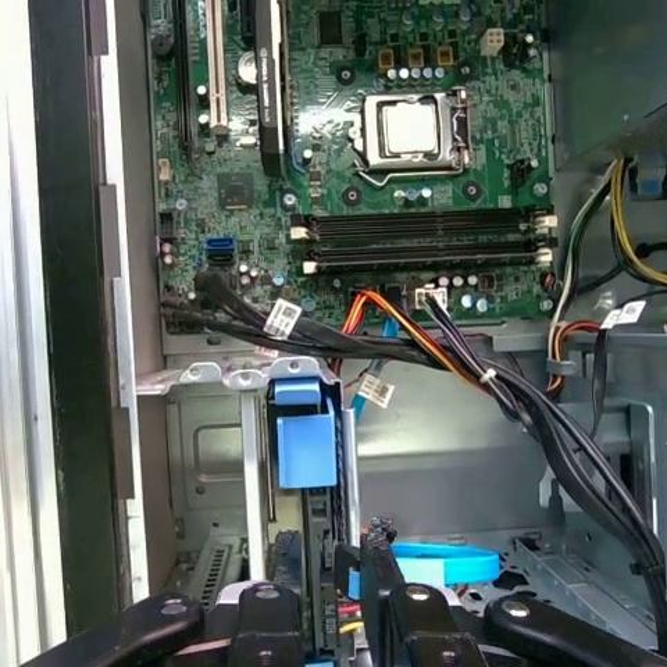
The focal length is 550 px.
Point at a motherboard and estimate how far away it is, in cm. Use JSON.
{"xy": [349, 145], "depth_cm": 34.2}
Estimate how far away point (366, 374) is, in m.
0.305
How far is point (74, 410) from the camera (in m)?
0.181
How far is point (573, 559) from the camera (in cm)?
33.9
